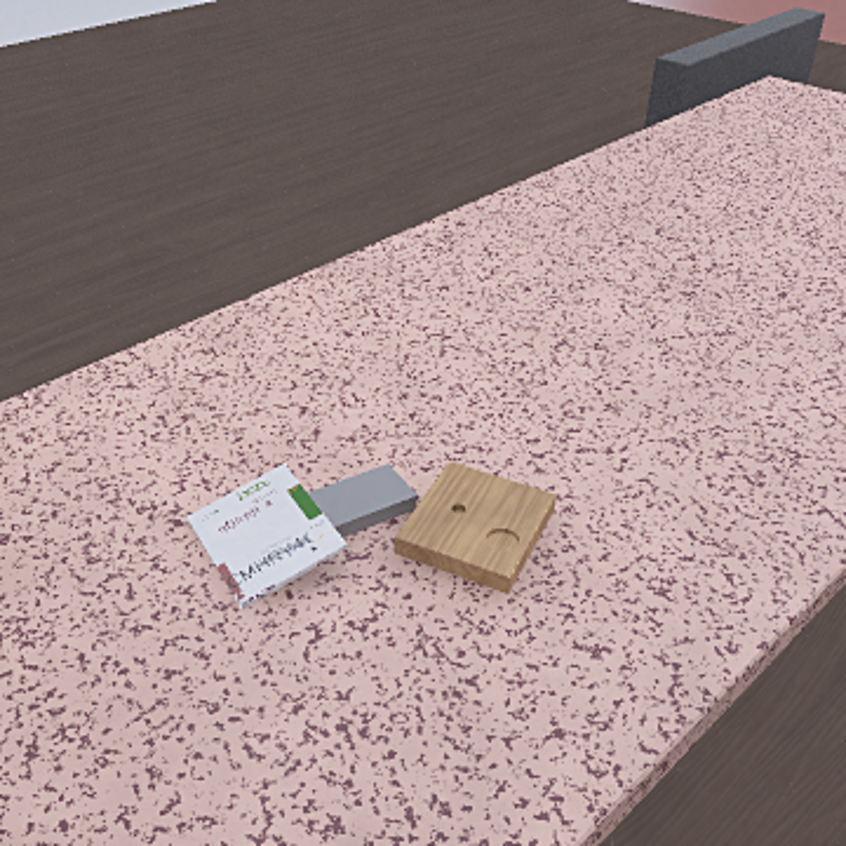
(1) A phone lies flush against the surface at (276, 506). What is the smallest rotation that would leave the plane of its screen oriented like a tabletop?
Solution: 13 degrees.
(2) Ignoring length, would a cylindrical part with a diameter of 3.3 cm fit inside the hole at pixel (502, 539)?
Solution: Nope.
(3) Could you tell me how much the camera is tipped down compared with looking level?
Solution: 37 degrees.
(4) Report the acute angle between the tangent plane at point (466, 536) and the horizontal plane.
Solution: 0 degrees.
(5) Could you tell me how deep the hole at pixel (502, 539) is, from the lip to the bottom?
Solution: 0.4 cm.
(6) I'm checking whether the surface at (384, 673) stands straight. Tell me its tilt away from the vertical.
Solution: 90 degrees.
